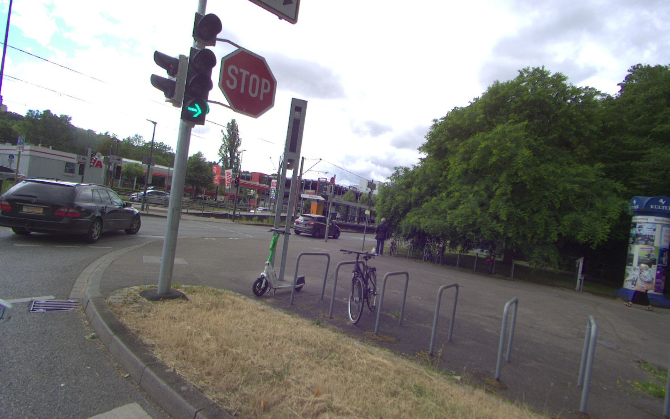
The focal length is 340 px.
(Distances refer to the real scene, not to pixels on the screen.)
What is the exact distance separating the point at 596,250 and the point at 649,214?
11.6 metres

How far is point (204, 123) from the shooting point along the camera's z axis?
4.42 meters

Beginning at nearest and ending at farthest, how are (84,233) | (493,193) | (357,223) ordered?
(84,233)
(493,193)
(357,223)

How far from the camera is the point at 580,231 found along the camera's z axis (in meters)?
14.8

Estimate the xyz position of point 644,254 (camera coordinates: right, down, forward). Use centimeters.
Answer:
(1204, 135, 1345)

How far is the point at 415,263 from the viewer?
1620 centimetres

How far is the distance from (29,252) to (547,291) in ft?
51.0

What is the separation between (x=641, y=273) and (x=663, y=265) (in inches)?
82.8

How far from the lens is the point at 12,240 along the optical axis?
8.06 metres

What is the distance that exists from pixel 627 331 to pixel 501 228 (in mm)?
6995

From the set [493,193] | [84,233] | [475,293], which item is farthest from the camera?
[493,193]

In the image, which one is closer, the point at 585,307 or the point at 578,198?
the point at 585,307

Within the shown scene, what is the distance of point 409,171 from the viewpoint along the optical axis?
21382mm

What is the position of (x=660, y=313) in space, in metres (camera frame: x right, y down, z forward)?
(11.06, 3.10, 11.75)

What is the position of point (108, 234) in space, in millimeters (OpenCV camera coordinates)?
(-7395, 489, 11158)

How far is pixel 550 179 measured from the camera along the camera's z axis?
1568 centimetres

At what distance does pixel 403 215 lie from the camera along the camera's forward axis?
62.5 feet

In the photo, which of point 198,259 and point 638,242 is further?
point 638,242

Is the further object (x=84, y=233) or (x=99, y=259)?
(x=84, y=233)

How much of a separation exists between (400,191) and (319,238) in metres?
7.46

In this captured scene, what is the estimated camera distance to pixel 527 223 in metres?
15.6

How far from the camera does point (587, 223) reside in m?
14.5

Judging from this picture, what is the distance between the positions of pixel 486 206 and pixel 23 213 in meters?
16.0
